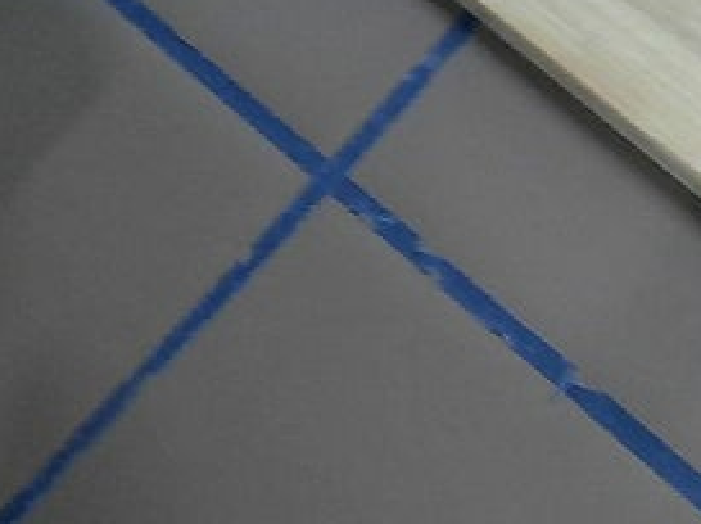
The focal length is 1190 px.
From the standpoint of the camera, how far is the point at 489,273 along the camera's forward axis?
434mm

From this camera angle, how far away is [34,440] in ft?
1.555

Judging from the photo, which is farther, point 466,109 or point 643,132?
point 466,109

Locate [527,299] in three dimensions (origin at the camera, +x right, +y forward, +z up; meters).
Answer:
(0.064, 0.426, -0.013)

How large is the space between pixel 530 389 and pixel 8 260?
0.225 m

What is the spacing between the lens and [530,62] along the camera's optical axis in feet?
1.508

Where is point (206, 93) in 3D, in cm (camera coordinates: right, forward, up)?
(-5.7, 50.5, 6.8)

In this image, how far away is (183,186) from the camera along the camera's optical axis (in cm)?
49.3

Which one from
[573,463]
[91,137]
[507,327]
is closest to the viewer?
[573,463]

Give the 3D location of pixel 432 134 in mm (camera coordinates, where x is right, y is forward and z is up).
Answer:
(32, 462, 49)

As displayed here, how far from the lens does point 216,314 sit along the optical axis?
0.467 m

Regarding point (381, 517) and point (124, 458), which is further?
point (124, 458)

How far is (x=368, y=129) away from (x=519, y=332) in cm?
10.6

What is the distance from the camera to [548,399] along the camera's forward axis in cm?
41.0

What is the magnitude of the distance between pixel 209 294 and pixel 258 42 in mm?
109

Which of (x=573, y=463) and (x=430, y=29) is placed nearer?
(x=573, y=463)

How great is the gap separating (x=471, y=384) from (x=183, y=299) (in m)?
0.122

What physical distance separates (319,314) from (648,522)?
0.146 m

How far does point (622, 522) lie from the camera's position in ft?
1.265

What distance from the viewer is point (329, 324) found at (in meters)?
0.449

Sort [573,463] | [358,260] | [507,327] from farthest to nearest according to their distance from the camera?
[358,260] → [507,327] → [573,463]

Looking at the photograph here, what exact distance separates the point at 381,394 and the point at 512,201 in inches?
3.40

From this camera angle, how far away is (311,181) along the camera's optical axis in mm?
474
